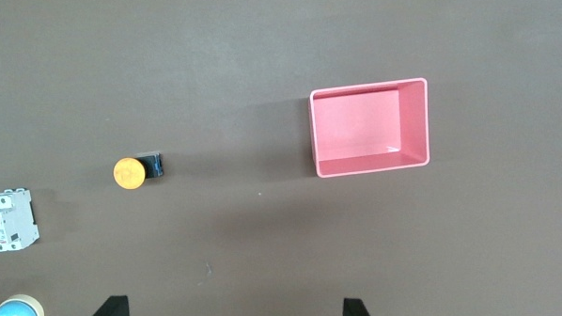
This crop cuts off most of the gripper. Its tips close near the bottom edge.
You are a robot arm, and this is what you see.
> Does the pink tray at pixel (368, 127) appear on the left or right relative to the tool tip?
right
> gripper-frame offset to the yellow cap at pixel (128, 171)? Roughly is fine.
left: 152 mm; up: 32 mm; forward: 288 mm
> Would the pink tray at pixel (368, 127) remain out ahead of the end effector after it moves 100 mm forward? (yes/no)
yes
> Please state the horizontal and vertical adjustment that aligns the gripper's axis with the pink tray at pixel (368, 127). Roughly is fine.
right: 164 mm; up: 86 mm
